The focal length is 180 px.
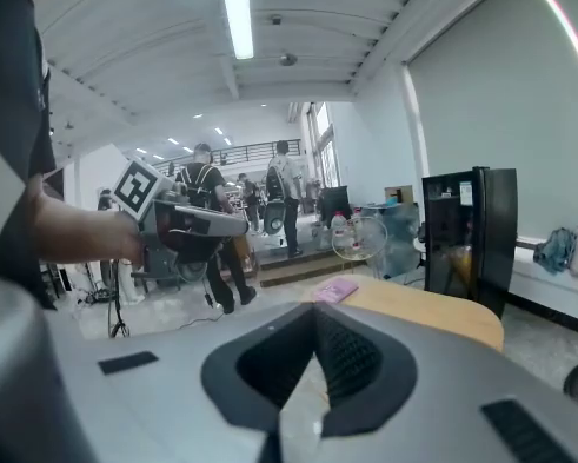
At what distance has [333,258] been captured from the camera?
8.314 feet

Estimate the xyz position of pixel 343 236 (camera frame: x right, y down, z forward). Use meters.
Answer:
(0.749, 0.073, 2.382)

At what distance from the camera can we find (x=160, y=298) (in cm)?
222.2

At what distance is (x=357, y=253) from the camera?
221.1 centimetres

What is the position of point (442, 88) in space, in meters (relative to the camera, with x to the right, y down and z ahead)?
(1.539, -1.457, 1.061)

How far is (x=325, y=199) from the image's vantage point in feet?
9.959

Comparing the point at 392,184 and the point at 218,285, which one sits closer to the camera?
the point at 218,285

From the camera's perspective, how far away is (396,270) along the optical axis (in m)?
1.789

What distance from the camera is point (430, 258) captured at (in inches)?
34.27

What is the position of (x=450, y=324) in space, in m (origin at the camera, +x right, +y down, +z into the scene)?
(0.636, 0.404, 0.509)

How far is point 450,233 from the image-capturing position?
0.693 meters

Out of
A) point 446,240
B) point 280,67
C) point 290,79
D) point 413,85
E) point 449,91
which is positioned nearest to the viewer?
point 446,240

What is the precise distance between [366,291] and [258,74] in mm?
2979

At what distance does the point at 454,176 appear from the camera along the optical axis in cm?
58.5

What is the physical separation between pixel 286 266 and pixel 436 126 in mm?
2598

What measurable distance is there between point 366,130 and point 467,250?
2.583 metres

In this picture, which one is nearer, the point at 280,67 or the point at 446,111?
the point at 446,111

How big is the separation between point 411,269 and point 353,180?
84.43 inches

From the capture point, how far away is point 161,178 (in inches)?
7.91

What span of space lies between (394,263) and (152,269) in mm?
2095

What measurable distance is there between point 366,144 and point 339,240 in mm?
1687

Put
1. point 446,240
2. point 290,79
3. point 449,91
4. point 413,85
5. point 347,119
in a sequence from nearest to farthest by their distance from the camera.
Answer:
point 446,240, point 449,91, point 413,85, point 290,79, point 347,119

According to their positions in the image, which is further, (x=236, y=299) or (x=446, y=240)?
(x=236, y=299)
